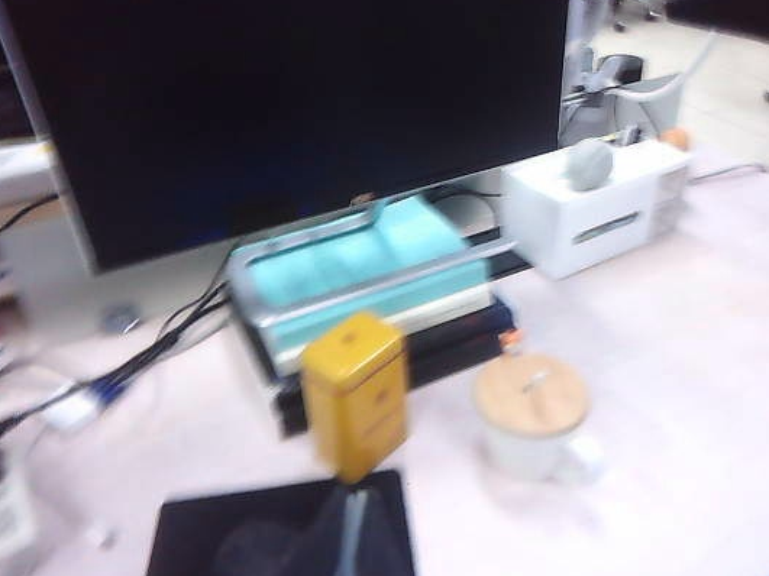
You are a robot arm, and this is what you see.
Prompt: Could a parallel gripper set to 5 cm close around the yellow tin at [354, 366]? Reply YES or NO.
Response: NO

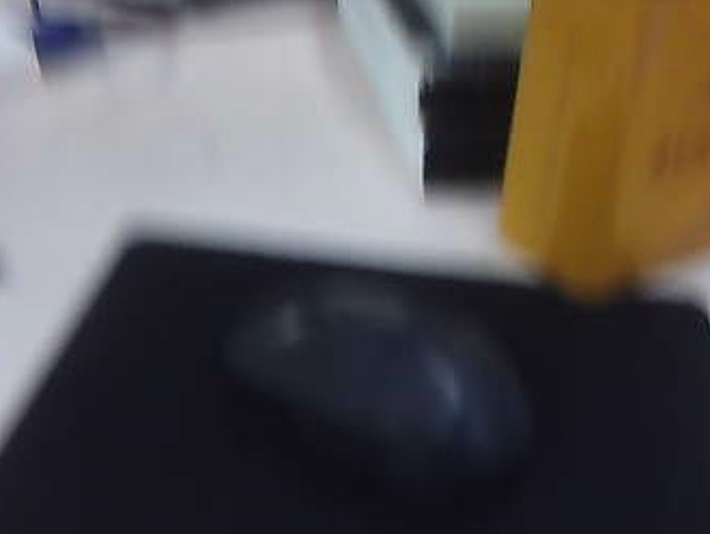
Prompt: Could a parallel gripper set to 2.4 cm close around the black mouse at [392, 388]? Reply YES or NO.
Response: NO

